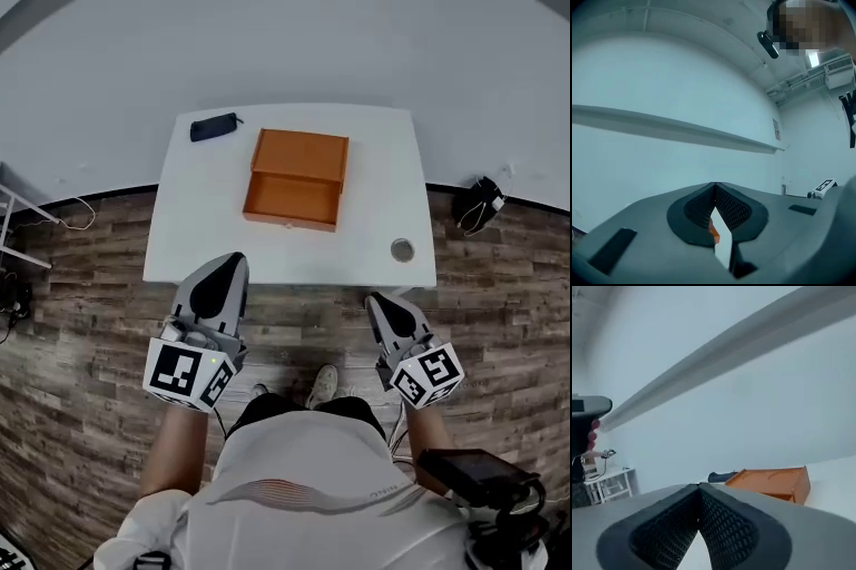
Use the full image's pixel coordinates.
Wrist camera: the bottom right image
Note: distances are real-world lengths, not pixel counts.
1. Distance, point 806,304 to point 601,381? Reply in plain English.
Around 7.9 feet.
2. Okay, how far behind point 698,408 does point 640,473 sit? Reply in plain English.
My estimate is 2.3 feet.
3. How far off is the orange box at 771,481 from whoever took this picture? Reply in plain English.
It's about 1.6 feet away.
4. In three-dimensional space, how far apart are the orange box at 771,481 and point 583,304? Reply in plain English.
Roughly 9.7 feet in a straight line.
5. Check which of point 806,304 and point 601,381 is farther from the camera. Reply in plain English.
Looks like point 601,381.
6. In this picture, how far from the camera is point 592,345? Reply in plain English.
Around 6.6 feet.
